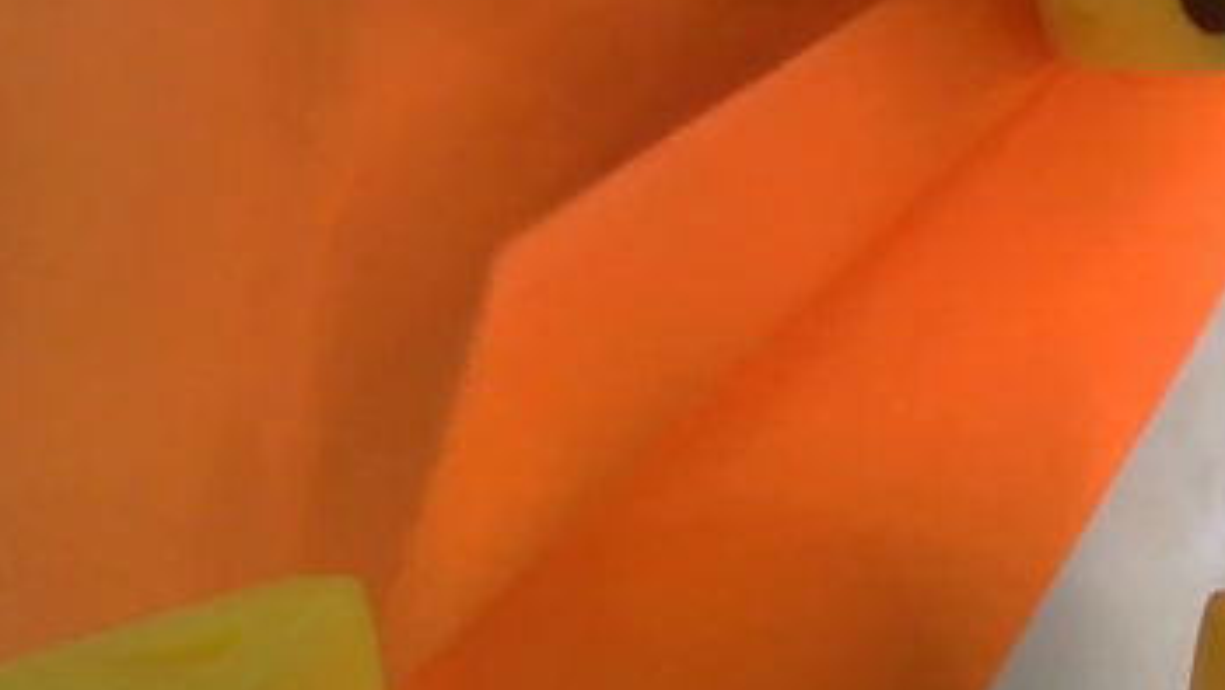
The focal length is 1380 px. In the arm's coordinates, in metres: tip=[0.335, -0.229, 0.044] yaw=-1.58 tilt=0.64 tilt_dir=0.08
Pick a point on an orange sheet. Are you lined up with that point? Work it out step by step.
Orange sheet: at (719, 429)
Where the gripper would land if lowered vertically: (810, 596)
Offset right in the image ≈ -0.008 m
Offset up in the image ≈ 0.014 m
Image right, in the arm's axes = (cos(yaw), sin(yaw)) = (cos(-1.58), sin(-1.58)) = (-0.009, -1.000)
Image up, in the arm's axes = (-sin(yaw), cos(yaw)) = (1.000, -0.009)
Move = offset right × image right + offset up × image up = -0.008 × (-0.009, -1.000) + 0.014 × (1.000, -0.009) = (0.014, 0.008) m
Goal = tip + move = (0.335, -0.229) + (0.014, 0.008) = (0.349, -0.221) m
Distance to move = √(0.014² + 0.008²) = 0.016 m
Lined up (within 0.02 m)? 0.016 < 0.02, so yes
